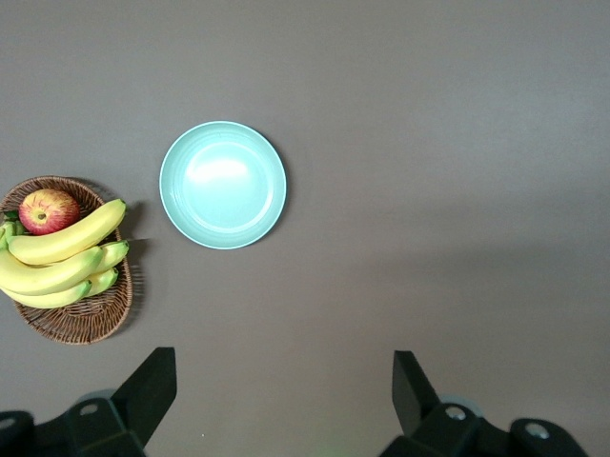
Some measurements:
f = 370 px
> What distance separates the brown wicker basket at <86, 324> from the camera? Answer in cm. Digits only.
62.1
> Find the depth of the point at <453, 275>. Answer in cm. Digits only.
61.4
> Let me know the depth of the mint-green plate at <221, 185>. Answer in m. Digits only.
0.590
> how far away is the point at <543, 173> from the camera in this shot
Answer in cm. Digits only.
58.8
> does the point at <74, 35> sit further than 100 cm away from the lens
no
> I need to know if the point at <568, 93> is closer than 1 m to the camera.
yes
